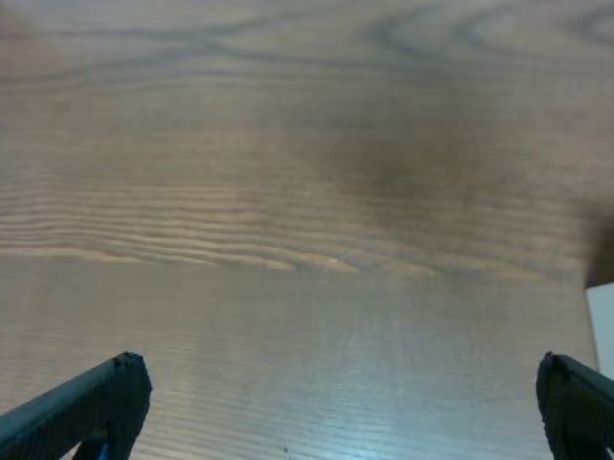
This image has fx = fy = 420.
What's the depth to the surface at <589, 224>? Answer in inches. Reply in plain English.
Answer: It's roughly 13.4 inches from the lens.
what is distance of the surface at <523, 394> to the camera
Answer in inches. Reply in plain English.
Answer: The surface at <523, 394> sits about 12.7 inches away.
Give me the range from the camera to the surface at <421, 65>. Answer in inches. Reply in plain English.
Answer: Roughly 16.2 inches.
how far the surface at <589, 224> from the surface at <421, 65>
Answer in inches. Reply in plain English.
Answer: Estimated: 8.6 inches.
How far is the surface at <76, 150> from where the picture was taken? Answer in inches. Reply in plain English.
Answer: 19.0 inches, roughly.
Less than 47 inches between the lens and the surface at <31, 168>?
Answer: yes
